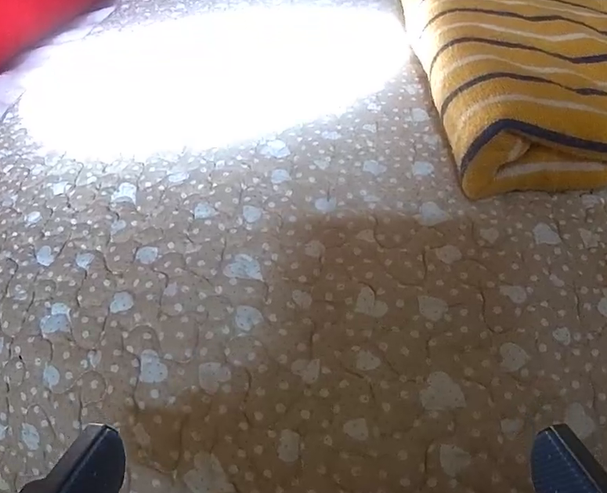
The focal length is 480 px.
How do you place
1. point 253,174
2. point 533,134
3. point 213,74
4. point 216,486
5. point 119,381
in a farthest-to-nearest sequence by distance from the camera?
point 213,74, point 253,174, point 533,134, point 119,381, point 216,486

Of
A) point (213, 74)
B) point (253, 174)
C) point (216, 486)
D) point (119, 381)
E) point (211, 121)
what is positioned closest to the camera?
point (216, 486)

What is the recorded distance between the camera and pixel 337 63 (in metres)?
0.359

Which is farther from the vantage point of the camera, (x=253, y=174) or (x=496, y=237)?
(x=253, y=174)

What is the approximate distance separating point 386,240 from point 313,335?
0.202ft

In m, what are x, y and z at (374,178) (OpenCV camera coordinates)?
(0.039, -0.037, 0.260)

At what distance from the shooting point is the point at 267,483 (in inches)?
6.41

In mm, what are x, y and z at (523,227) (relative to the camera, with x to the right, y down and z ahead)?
(110, -11, 224)

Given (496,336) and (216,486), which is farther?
(496,336)

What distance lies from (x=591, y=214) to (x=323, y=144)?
160mm

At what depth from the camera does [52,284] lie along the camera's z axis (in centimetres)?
22.2

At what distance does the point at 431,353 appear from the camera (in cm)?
18.7

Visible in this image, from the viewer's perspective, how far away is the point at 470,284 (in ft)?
0.674

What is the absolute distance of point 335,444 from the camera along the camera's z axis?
0.167 metres

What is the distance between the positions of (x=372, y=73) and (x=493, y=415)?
0.867ft

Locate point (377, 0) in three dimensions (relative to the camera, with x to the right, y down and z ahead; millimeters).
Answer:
(76, -265, 465)

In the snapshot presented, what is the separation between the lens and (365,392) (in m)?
0.177

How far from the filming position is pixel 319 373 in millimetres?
183

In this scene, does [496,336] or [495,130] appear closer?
[496,336]

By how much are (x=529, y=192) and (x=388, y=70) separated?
157mm

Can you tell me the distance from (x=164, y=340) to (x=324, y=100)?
0.661 ft

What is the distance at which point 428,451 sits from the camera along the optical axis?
0.535 ft

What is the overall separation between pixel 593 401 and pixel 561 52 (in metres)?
0.211
